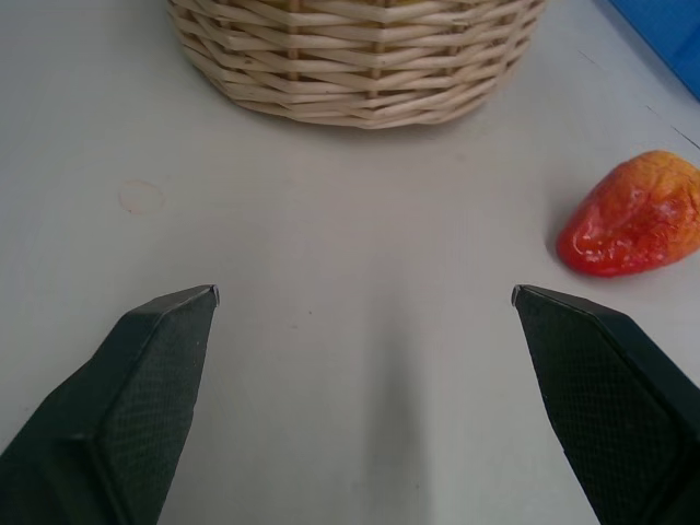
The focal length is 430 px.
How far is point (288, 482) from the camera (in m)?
0.13
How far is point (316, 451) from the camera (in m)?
0.14
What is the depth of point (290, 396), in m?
0.14
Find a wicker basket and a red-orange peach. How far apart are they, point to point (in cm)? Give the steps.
Wicker basket: at (356, 60), depth ≈ 16.9 cm
Red-orange peach: at (634, 218), depth ≈ 18.2 cm
Difference across the image ≈ 13.4 cm
Depth difference = 18.2 − 16.9 = 1.3 cm
Distance = √(difference across the image² + depth difference²) = √(13.4² + 1.3²) = 13.5 cm
